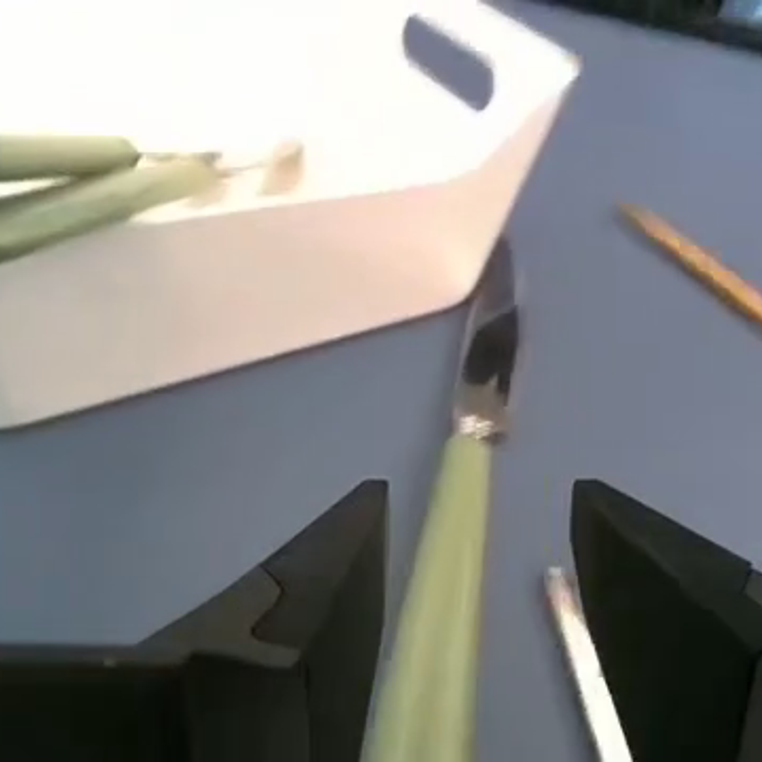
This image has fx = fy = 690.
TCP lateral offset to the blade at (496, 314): 1.7 centimetres to the right
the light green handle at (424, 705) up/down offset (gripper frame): 4.9 centimetres down
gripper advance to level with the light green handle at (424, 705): 0.8 centimetres
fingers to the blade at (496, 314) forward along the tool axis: 13.4 centimetres
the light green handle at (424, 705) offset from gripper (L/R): 0.8 centimetres to the left
